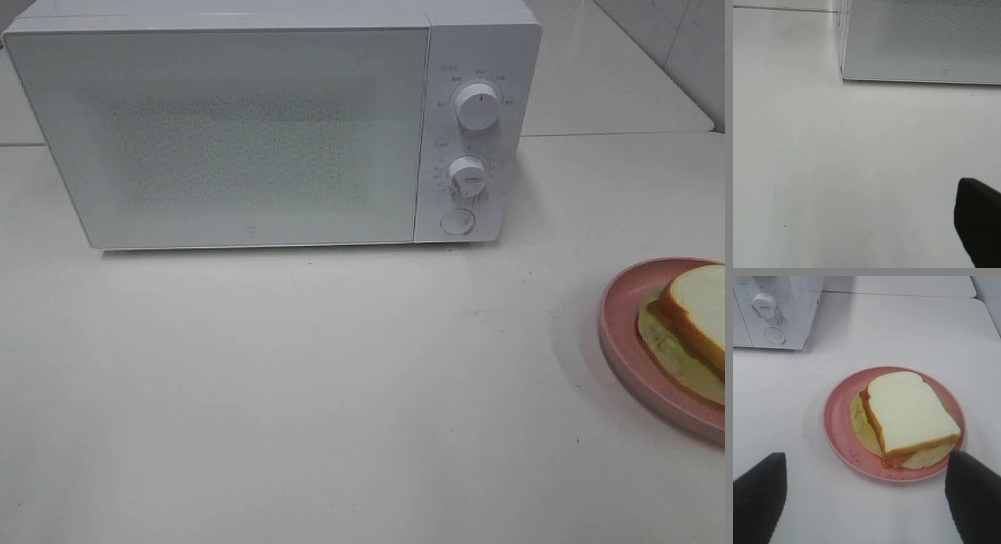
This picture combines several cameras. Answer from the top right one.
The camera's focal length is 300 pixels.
1. Left or right: where is the microwave @ 935,40 relative to the jaws?
right
2. My hand camera: how far up or down to the microwave @ 935,40 from my aim (centimetres)? No need to be exact. Leave out the unit. Count up as positive.
+4
3. What's the z-distance of the microwave @ 935,40 from the camera (centimetres)? No need to be exact. Leave out the unit.
48
